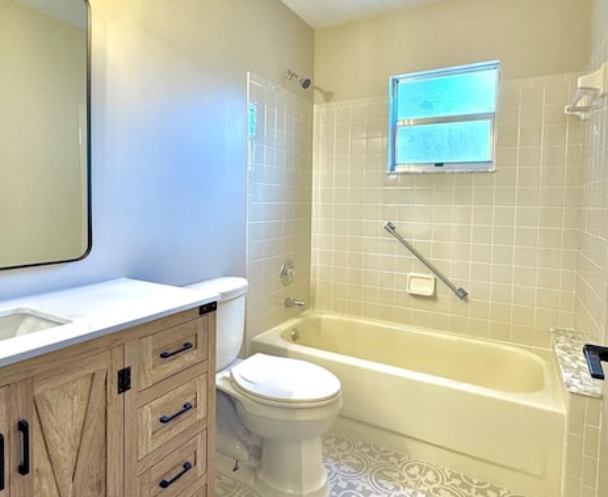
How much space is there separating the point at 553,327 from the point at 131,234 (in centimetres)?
235

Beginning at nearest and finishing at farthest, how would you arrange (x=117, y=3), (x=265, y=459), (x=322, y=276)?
(x=117, y=3) < (x=265, y=459) < (x=322, y=276)

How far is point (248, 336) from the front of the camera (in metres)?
2.34

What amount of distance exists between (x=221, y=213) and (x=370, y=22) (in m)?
1.75

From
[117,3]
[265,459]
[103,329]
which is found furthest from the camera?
[265,459]

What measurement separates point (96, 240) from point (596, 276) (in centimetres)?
206

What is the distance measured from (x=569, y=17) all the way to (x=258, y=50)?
1722 millimetres

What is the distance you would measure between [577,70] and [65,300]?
107 inches

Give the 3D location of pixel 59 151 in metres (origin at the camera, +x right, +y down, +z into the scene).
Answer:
(-0.86, -0.34, 1.31)

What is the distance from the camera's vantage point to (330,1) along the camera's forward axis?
2.47m

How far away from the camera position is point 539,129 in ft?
7.81

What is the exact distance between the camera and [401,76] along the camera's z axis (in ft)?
8.76

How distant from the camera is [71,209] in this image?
1347 mm

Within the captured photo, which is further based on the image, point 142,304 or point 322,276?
point 322,276

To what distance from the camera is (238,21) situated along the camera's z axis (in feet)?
6.85

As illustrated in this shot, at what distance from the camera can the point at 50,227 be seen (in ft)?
4.24

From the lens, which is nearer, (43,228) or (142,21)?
(43,228)

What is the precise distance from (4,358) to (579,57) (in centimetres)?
286

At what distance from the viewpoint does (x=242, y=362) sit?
1898 millimetres

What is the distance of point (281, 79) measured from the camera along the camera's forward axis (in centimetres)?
250

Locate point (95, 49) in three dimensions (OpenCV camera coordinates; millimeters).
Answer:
(-769, -734, 1367)

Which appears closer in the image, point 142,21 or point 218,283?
point 142,21

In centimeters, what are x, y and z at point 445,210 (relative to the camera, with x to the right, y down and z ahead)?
(90, -25, 264)
